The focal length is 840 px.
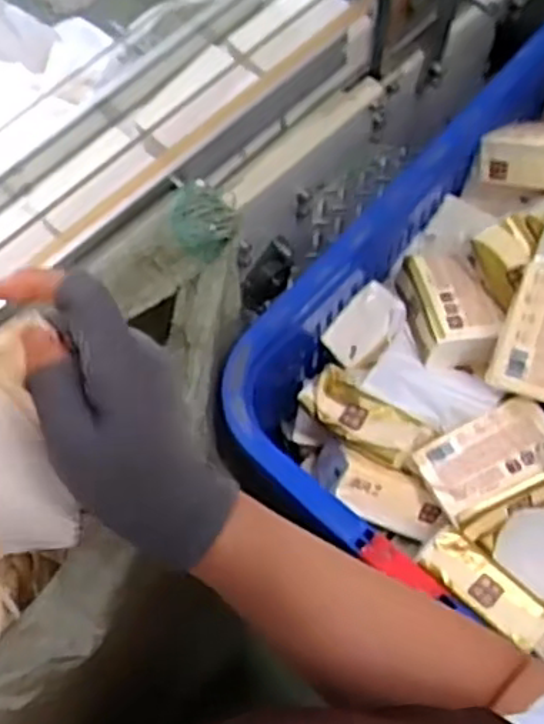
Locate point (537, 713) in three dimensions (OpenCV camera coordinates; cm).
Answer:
(11.1, 14.8, 34.9)

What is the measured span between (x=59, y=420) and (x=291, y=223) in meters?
0.658

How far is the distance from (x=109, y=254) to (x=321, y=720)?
0.470 metres

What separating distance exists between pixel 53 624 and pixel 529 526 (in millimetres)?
450

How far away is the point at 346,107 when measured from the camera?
3.017 feet

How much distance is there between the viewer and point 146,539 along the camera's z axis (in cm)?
39.8

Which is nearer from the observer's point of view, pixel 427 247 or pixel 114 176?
pixel 114 176

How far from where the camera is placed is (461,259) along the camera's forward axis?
2.963ft

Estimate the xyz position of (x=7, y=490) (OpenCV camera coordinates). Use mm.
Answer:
(-114, 55, 353)

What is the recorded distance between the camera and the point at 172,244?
2.406ft

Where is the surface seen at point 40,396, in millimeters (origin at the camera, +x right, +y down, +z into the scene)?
(-102, 15, 362)

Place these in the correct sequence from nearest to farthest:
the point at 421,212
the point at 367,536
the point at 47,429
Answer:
the point at 47,429 → the point at 367,536 → the point at 421,212

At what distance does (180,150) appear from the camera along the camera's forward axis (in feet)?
2.539

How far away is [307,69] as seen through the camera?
0.826m

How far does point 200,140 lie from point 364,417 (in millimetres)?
301

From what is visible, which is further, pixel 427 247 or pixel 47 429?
pixel 427 247

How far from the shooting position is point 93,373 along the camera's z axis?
0.361m

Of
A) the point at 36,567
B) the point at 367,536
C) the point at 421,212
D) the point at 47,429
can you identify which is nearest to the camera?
the point at 47,429

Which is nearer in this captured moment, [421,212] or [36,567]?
[36,567]

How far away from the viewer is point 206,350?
777mm

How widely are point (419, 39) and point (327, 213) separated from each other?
35.8 cm

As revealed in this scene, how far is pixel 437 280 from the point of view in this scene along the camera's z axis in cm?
90.6

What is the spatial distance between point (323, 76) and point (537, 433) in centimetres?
41.2
